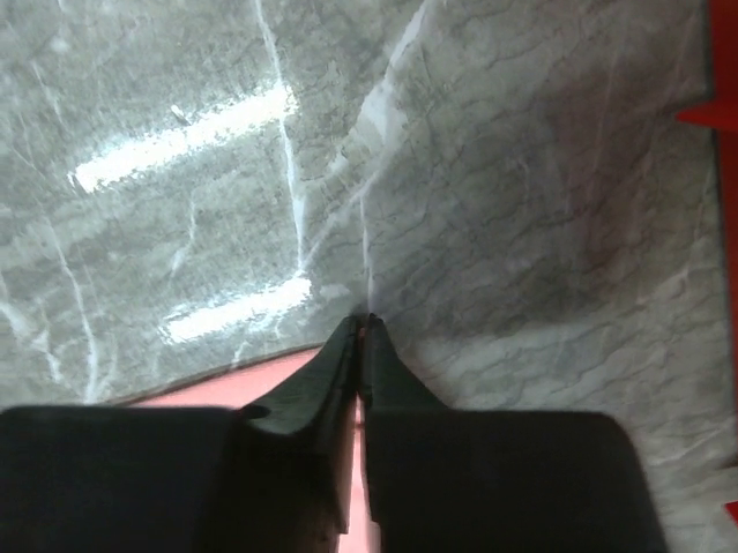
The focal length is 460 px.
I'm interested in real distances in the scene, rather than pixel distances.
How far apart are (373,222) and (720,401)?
13.8 cm

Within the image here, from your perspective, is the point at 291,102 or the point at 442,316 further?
the point at 442,316

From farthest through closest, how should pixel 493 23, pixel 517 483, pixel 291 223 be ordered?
1. pixel 291 223
2. pixel 493 23
3. pixel 517 483

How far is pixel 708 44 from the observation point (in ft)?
0.369

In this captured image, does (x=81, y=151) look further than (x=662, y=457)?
No

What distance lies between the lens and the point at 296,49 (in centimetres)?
11.8

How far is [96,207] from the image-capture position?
0.139 metres

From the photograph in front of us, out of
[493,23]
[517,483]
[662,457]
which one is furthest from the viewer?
[662,457]

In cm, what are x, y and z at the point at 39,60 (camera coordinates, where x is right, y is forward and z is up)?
(-8.8, 12.2, 5.8)

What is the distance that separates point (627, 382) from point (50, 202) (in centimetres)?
19.7

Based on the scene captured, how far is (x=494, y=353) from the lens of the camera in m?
0.153

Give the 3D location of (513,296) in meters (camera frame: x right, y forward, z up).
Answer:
(0.046, 0.144, -0.006)

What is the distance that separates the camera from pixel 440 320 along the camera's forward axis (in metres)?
0.149

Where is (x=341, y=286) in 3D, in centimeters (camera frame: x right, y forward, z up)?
(-0.9, 14.5, -0.3)

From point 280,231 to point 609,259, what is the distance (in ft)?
0.332

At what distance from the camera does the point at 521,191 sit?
13.0 centimetres

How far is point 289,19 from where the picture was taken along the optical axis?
0.378ft

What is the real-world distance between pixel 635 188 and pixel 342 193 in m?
0.085

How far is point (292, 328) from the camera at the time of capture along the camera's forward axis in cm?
15.3

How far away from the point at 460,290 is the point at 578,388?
58mm

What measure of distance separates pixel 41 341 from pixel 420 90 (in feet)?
0.501

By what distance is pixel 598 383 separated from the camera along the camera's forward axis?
0.156 metres

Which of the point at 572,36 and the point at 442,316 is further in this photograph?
the point at 442,316
